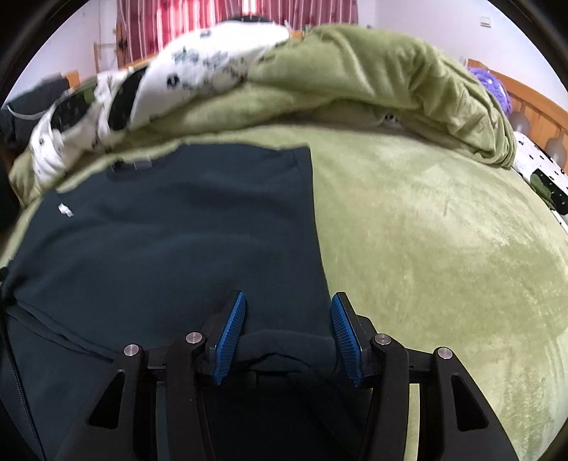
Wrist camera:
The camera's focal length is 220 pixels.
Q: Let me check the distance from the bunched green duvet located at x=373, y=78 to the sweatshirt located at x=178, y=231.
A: About 385 mm apart.
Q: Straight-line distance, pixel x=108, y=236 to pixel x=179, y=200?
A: About 84 mm, straight-line.
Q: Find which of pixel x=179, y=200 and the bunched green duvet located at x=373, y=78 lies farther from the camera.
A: It's the bunched green duvet located at x=373, y=78.
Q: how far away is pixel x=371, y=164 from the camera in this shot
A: About 276 mm from the camera.
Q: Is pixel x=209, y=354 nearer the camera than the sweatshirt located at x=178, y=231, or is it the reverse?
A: Pixel x=209, y=354 is in front.
